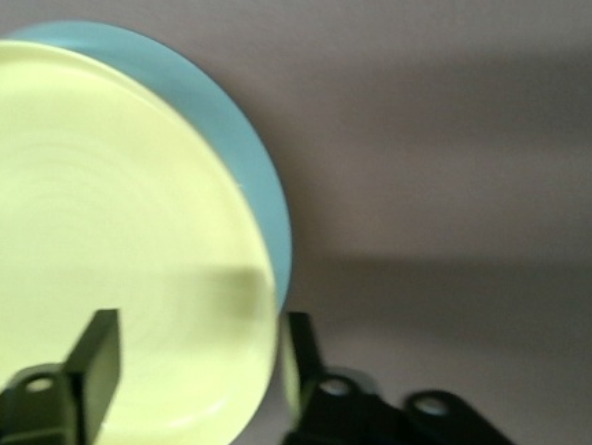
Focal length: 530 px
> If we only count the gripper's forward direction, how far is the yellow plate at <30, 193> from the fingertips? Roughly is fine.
0.06 metres
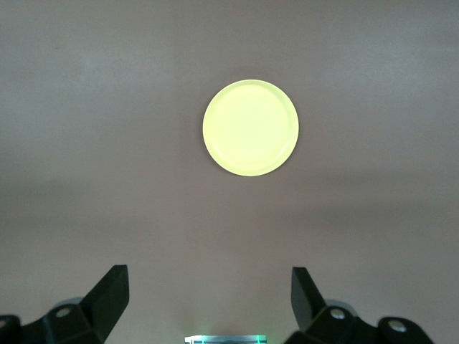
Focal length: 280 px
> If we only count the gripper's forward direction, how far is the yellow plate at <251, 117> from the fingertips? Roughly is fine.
0.39 metres
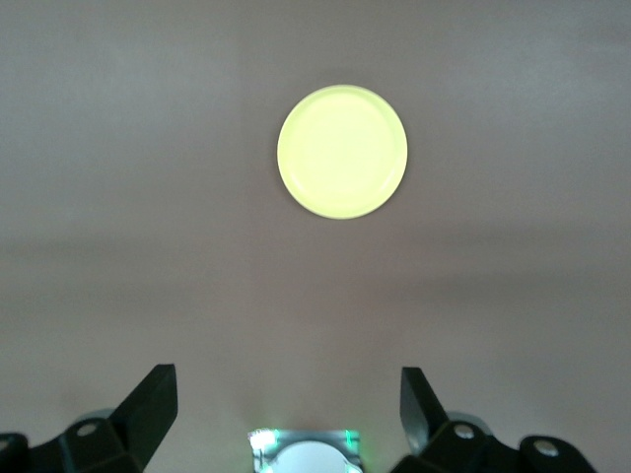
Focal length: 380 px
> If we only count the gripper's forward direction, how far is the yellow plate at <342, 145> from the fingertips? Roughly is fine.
0.40 metres
